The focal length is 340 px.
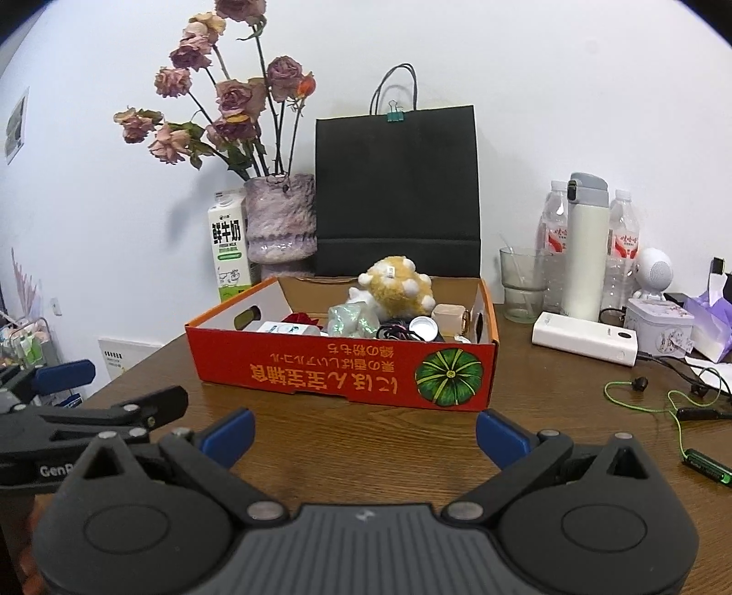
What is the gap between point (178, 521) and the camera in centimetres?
4.7

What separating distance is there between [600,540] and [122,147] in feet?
3.717

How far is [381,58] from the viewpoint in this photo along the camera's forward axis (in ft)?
1.573

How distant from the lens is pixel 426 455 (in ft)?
0.834

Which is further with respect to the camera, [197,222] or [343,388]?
[197,222]

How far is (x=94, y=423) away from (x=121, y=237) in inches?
38.52

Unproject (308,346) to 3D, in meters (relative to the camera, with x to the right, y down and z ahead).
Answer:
(-0.054, 0.015, 0.311)

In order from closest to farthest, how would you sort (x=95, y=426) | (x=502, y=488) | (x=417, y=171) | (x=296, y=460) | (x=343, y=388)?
(x=502, y=488), (x=95, y=426), (x=296, y=460), (x=343, y=388), (x=417, y=171)

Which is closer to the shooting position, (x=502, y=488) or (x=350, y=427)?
(x=502, y=488)

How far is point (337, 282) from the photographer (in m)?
0.527

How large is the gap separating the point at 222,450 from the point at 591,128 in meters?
0.687

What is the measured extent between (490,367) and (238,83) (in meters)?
0.480

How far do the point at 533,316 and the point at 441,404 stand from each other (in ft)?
0.917

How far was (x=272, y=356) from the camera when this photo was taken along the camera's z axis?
0.327 metres

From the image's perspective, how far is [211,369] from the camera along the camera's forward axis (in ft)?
1.187

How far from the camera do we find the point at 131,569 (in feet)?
0.107

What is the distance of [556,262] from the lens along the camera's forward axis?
1.605 feet

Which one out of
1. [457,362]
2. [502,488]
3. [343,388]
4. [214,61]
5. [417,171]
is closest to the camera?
[502,488]

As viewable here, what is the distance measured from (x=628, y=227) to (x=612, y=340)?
0.825 ft

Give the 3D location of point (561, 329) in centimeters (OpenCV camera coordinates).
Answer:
(25.1, -0.1, 39.2)

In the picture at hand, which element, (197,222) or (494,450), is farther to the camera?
(197,222)

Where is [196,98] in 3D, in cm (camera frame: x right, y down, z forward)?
(-40.2, -54.4, 58.5)

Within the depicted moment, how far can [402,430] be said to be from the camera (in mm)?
286
